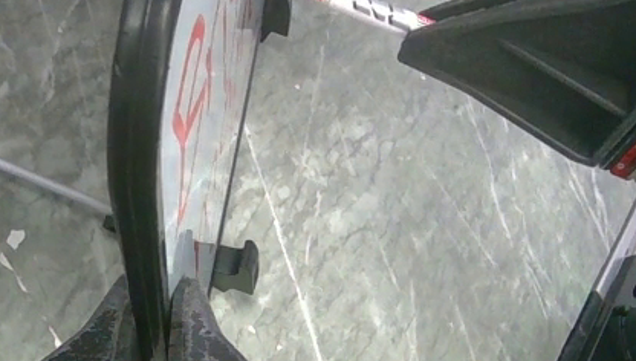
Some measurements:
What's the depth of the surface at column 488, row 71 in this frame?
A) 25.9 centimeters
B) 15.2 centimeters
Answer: A)
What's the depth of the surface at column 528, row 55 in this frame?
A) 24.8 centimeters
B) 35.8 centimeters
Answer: A)
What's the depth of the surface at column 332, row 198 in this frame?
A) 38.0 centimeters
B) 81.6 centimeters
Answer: A)
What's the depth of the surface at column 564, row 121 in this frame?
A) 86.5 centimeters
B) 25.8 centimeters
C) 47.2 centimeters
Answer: B)
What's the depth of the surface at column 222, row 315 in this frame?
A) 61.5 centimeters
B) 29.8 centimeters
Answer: B)
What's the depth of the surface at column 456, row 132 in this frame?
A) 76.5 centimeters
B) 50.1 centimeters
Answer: B)
